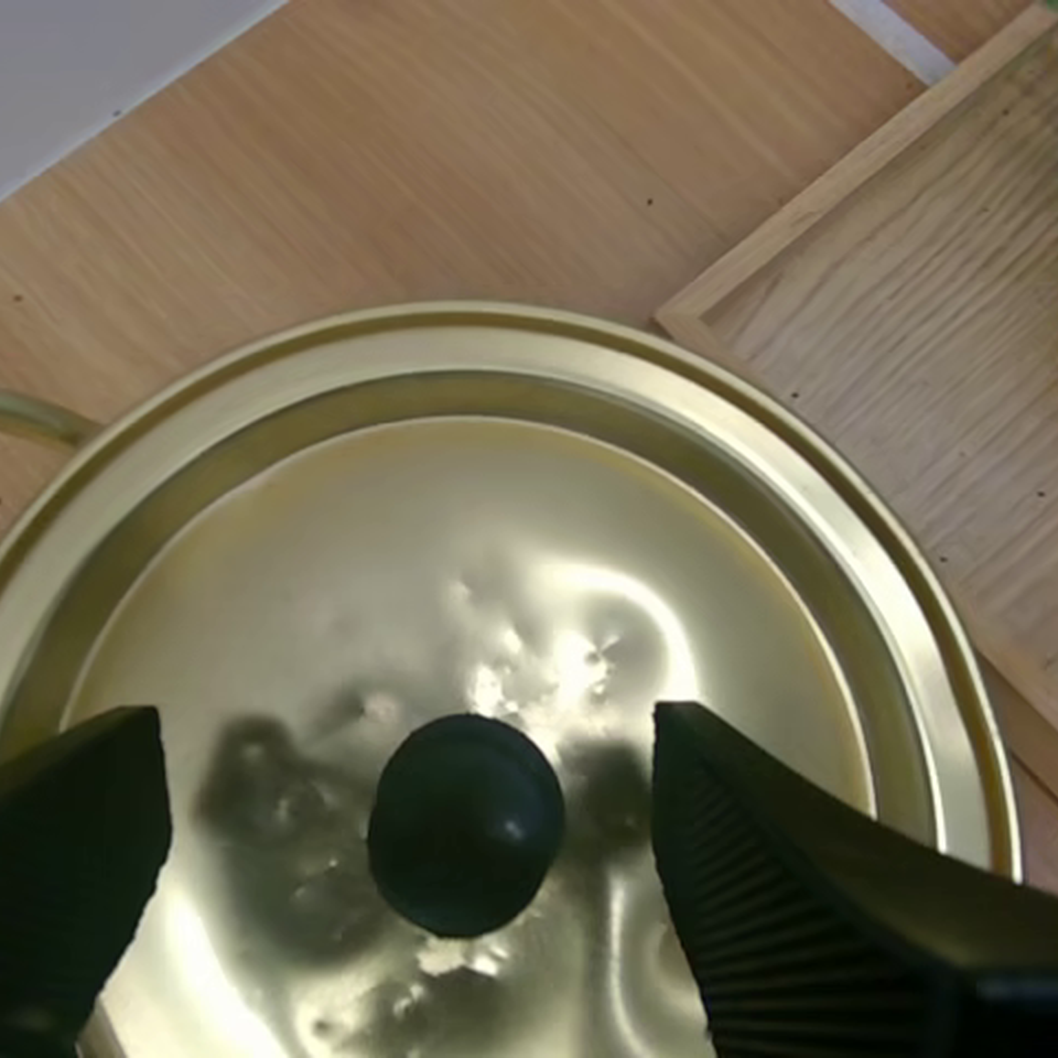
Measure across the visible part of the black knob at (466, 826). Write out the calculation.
Actual size ≈ 2.3 cm
Opposite edges: (380, 784), (547, 867)
Apparent size = √((547 - 380)² + (867 - 784)²) = 186 px
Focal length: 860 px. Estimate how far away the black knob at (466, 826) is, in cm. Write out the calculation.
Distance = focal length × actual size / apparent size = 860 × 2.3 / 186 = 10.6 cm
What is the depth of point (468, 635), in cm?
13.7
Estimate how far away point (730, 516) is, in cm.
14.8
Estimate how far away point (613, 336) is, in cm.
14.8
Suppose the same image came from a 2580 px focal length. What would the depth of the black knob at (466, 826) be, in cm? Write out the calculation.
Distance = focal length × actual size / apparent size = 2580 × 2.3 / 186 = 31.9 cm
